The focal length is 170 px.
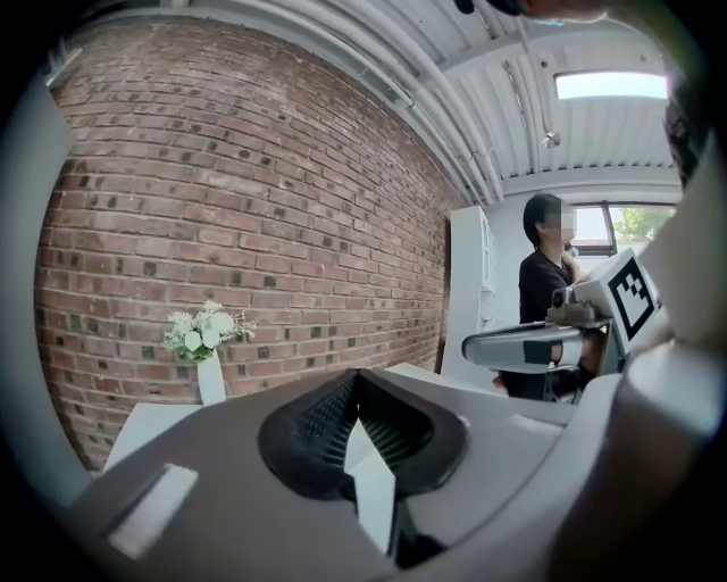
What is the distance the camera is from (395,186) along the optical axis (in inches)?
36.74

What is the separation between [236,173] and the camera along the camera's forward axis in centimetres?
41.5

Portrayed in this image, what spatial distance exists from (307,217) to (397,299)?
2.059 ft

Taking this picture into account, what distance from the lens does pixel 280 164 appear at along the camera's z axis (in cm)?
50.5

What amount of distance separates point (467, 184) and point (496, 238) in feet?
2.692

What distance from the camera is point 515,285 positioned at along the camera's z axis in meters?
1.746

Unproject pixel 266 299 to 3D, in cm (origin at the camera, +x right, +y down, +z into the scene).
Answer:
(-30.5, 3.7, 50.8)

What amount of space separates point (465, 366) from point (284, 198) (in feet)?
5.172

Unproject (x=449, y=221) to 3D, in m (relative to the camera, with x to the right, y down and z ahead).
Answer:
(0.847, -0.648, 1.485)

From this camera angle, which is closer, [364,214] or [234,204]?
[234,204]

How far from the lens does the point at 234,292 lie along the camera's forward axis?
0.444 metres

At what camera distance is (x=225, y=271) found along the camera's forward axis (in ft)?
1.395

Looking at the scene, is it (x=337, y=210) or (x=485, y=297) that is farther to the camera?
(x=485, y=297)

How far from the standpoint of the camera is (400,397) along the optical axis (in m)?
0.069

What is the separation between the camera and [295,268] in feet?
1.879

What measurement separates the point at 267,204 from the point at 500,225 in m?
2.683

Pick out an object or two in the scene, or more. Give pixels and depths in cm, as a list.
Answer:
- vase (212,381): 35.1 cm
- brick wall (249,194): 45.2 cm

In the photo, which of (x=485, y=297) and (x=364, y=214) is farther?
(x=485, y=297)
